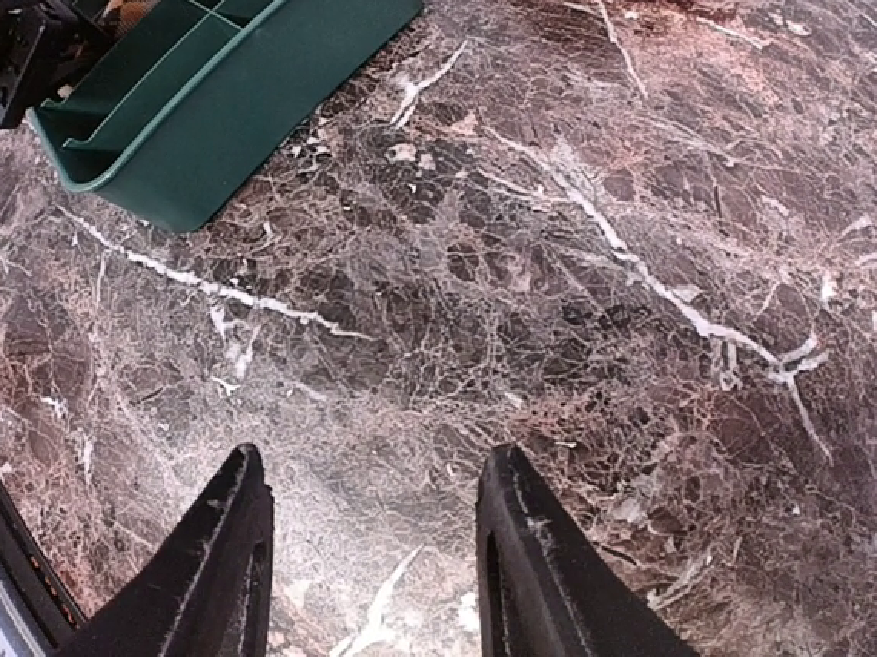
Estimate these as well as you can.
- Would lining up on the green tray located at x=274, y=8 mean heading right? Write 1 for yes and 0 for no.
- 0
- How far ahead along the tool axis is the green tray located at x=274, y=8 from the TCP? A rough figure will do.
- around 8 in
